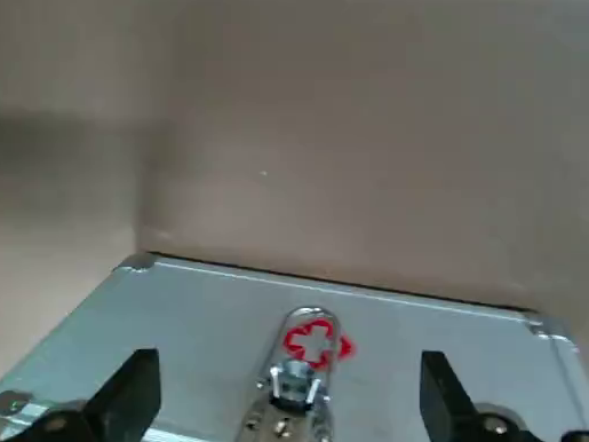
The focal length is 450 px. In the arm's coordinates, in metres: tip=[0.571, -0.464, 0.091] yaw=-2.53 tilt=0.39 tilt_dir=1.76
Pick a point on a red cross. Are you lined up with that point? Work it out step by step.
Red cross: pixel (313, 345)
Going straight down, the gripper lands at: (333, 227)
Gap right in the picture ≈ 0.001 m
Gap up in the picture ≈ -0.024 m
Picture right, in the arm's axes = (cos(yaw), sin(yaw)) = (cos(-2.53), sin(-2.53)) = (-0.819, -0.574)
Picture up, in the arm's axes = (-sin(yaw), cos(yaw)) = (0.574, -0.819)
Move = gap right * picture right + gap up * picture up = 0.001 * (-0.819, -0.574) + (-0.024) * (0.574, -0.819) = (-0.015, 0.019) m
Goal = tip + move = (0.571, -0.464) + (-0.015, 0.019) = (0.556, -0.445) m
Distance to move = sqrt((-0.015)^2 + 0.019^2) = 0.024 m
Lined up (within 0.02 m)? 0.024 >= 0.02, so no
